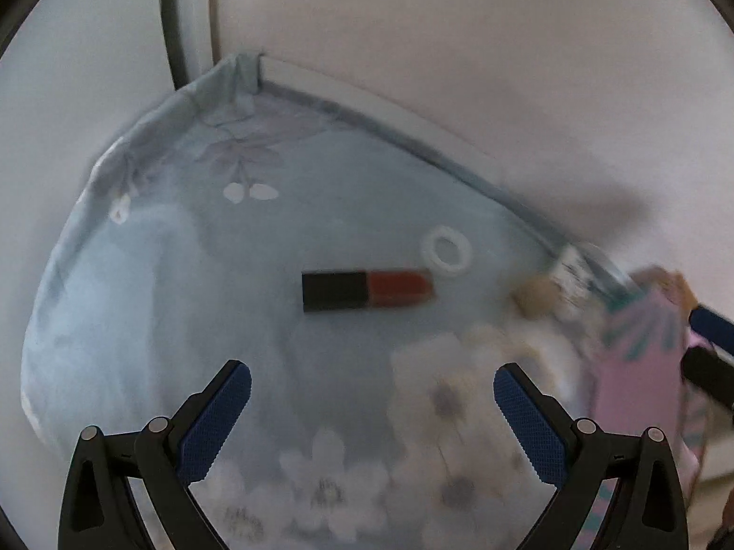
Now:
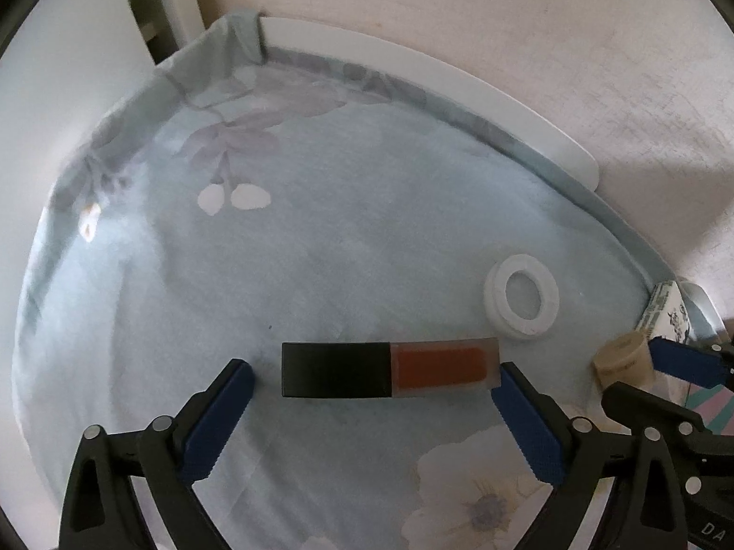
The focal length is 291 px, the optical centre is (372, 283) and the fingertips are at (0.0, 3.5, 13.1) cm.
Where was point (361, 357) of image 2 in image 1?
[349, 281]
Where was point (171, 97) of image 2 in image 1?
[192, 114]
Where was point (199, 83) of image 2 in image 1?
[210, 106]
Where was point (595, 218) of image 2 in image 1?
[501, 205]
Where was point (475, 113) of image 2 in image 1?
[413, 137]
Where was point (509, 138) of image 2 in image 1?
[437, 153]
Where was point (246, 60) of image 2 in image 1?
[245, 90]
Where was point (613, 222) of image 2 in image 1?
[515, 206]
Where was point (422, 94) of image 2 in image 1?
[376, 124]
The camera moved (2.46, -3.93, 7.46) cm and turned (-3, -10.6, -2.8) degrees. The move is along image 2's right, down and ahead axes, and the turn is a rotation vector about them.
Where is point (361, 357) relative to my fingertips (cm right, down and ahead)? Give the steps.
Match in image 1: (349, 281)
Lens distortion: small
With the camera's turn undone = (349, 281) rotated by (3, 10.6, 2.8) degrees = (404, 266)
Shift in y = 266 − 357 = -91 px
Pixels from centre = 266 − 283 = -17 px
Depth = (focal length × move down − pixels from centre × move ahead) ÷ shift = (291 × (-3.93) − (-17) × 7.46) ÷ (-91) = (-1143.63 − (-126.82)) ÷ (-91) = -1016.81 ÷ (-91) = 11.2 cm
Right of the camera = (x − centre x) × depth ÷ focal length = (361 − 372) × 11.2 ÷ 291 = -0.4 cm
Down from the camera = (y − centre y) × depth ÷ focal length = (357 − 283) × 11.2 ÷ 291 = 2.8 cm
Offset = (right, down, depth) − fingertips = (-0.4, 2.8, 11.2) − (0.0, 3.5, 13.1) = (-0.4, -0.7, -1.9) cm
Between the fingers? maybe
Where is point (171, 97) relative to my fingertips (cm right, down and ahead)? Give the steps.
Match in image 1: (192, 114)
Lens distortion: too large to triangulate
Estimated depth ≈ 13.6 cm
Right of the camera ≈ -14.3 cm
Down from the camera ≈ -13.4 cm
Offset = (right, down, depth) − fingertips = (-14.3, -13.4, 13.6) − (0.0, 3.5, 13.1) = (-14.3, -16.9, 0.5) cm
Between the fingers? no
